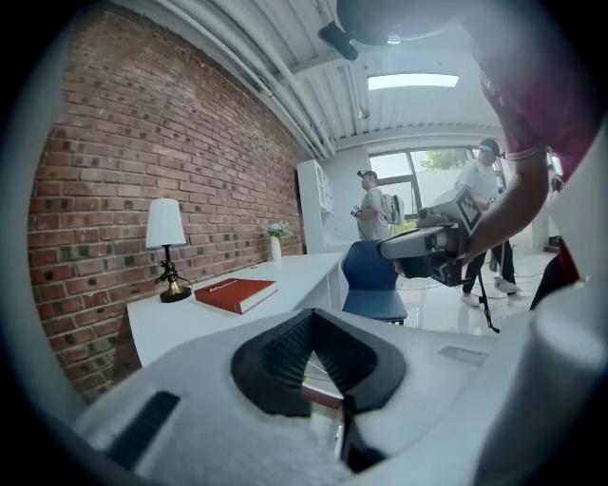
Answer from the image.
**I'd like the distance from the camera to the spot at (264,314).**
332 millimeters

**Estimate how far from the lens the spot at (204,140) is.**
685 millimeters

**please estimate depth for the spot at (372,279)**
1049 millimeters

